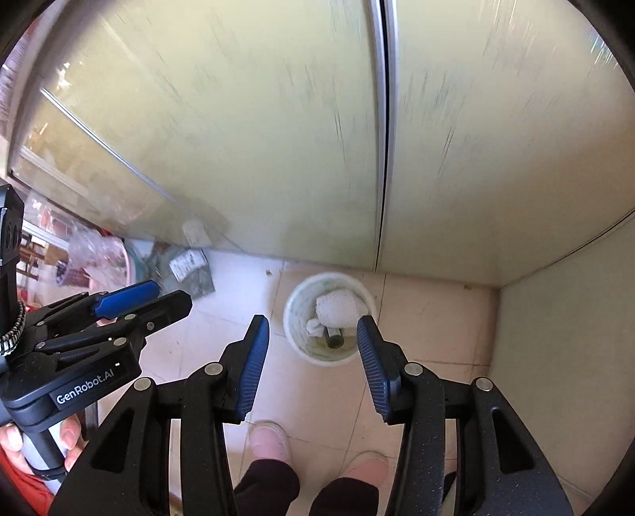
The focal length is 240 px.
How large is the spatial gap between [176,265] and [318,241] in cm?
52.7

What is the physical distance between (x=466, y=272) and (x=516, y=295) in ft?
0.49

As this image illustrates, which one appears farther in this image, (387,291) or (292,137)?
(387,291)

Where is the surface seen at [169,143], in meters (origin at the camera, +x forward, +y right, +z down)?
(0.194, -0.140, -0.118)

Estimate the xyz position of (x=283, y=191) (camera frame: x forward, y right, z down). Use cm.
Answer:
(26.7, -2.9, -8.0)

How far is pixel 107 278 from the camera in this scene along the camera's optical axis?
0.65 metres

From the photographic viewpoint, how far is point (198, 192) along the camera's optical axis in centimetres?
30.4

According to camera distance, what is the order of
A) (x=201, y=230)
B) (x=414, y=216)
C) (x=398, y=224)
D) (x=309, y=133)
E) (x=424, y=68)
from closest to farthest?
1. (x=424, y=68)
2. (x=309, y=133)
3. (x=414, y=216)
4. (x=398, y=224)
5. (x=201, y=230)

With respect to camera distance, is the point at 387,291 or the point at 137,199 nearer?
the point at 137,199

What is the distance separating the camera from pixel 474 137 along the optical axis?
123mm

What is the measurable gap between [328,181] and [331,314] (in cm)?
36.2

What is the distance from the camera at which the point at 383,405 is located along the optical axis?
0.213 ft

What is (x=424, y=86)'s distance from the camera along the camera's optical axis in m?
0.10

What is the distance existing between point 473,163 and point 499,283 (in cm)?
44.2

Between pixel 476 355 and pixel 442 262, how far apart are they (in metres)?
0.30

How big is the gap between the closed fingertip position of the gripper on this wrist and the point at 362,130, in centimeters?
13.7

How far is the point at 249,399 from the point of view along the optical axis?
71 mm

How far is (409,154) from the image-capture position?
165 mm

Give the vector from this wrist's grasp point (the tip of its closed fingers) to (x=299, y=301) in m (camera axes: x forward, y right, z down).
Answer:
(0.367, -0.022, 0.042)

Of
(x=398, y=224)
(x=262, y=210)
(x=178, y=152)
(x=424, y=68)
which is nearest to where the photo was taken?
(x=424, y=68)

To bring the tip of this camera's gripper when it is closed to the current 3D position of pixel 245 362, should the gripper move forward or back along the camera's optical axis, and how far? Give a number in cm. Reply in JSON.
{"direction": "back", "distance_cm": 5.1}

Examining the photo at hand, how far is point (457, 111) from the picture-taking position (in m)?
0.11

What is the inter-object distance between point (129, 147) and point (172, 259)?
1.899ft

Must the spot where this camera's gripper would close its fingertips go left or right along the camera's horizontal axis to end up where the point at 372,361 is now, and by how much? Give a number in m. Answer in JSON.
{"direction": "right", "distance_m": 0.022}

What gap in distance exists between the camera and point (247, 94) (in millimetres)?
133

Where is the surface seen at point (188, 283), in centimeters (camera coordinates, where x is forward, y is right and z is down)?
(70.6, -38.5, 6.7)

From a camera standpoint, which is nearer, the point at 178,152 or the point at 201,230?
the point at 178,152
